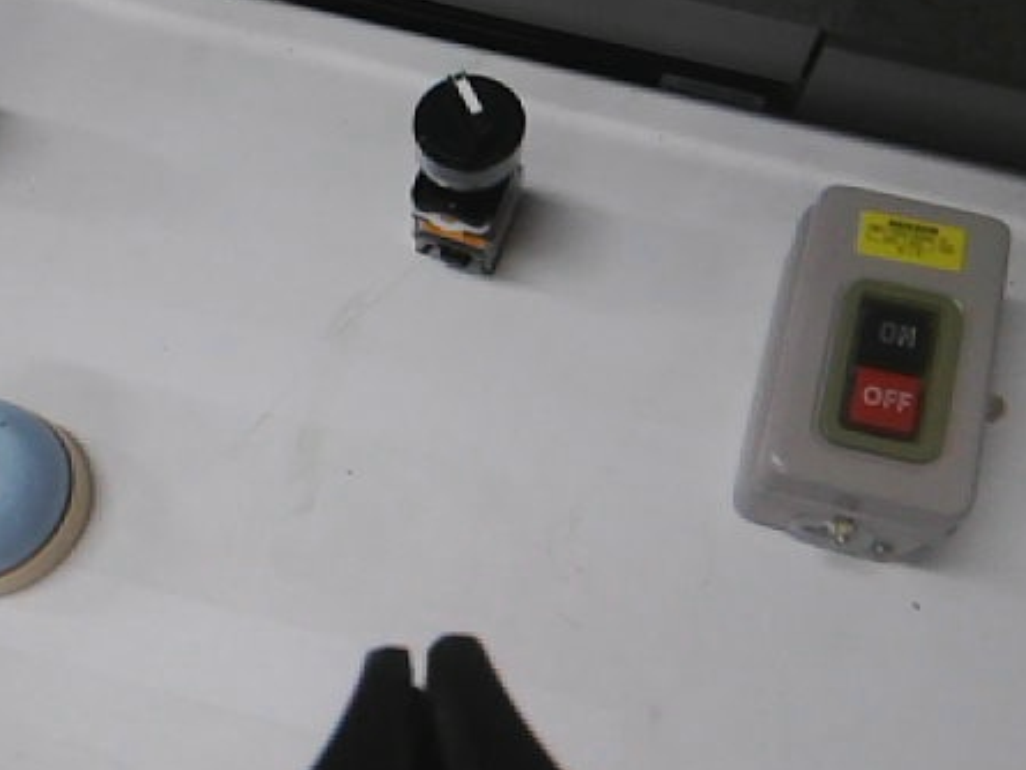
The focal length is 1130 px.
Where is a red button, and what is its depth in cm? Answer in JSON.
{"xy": [886, 399], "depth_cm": 32.0}
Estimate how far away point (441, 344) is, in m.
0.388
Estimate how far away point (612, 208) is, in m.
0.406
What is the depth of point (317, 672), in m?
0.349
